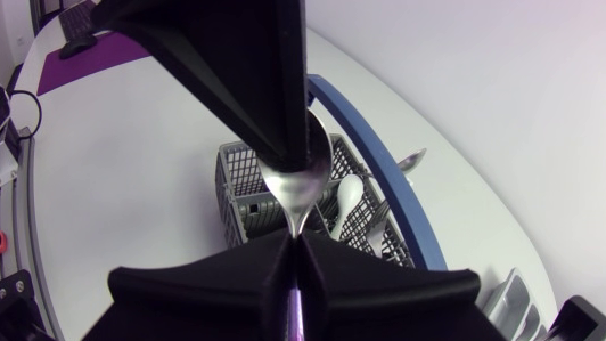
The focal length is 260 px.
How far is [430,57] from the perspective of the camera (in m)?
0.593

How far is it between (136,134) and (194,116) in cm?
11.1

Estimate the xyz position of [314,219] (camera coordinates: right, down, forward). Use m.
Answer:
(0.011, 0.046, 0.239)

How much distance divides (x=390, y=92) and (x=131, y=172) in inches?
26.33

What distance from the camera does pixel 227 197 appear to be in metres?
0.225

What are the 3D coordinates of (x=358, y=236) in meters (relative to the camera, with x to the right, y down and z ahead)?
(0.067, 0.080, 0.302)

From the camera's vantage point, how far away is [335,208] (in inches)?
11.74

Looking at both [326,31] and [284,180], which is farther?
[326,31]

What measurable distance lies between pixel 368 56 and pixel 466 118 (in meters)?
0.354

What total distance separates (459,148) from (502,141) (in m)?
0.135

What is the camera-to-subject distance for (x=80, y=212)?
26.0 cm

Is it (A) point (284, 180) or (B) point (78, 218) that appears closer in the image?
(A) point (284, 180)

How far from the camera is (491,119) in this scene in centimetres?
52.6

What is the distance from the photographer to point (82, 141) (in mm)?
322

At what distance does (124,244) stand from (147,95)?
0.304 meters

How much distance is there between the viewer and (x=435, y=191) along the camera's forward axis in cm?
48.9

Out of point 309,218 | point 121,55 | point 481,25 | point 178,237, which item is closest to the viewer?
point 309,218

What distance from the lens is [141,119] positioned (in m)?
0.391

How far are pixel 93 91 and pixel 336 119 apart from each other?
1.723ft

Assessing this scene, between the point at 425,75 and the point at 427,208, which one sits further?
the point at 425,75

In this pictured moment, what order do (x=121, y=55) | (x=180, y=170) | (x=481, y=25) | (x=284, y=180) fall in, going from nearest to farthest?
(x=284, y=180) → (x=180, y=170) → (x=481, y=25) → (x=121, y=55)

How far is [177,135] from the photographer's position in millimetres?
393

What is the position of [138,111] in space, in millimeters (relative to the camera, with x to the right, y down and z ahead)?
(-303, -108, 399)
